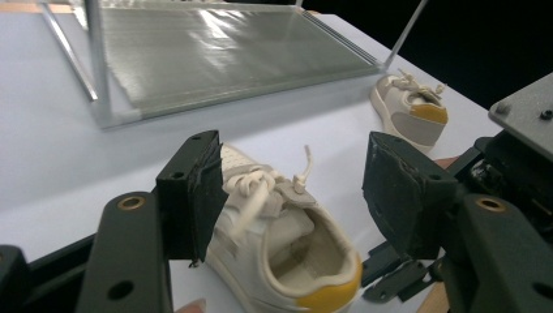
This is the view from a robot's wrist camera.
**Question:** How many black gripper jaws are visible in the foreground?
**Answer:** There are two black gripper jaws in the foreground.

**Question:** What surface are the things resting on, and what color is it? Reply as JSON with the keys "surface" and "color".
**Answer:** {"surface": "tabletop", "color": "white"}

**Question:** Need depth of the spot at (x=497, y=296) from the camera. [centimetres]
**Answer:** 4.9 cm

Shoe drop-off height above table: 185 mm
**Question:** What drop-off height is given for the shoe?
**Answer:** The drop-off height given is 185 mm above the table.

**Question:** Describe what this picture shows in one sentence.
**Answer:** A close-up view past a gripper's black jaws shows pale lace-up footwear with yellow heels on a white surface, near a rack with a clear panel.

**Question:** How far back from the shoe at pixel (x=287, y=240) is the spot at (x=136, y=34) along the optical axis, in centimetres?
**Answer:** 20.9 cm

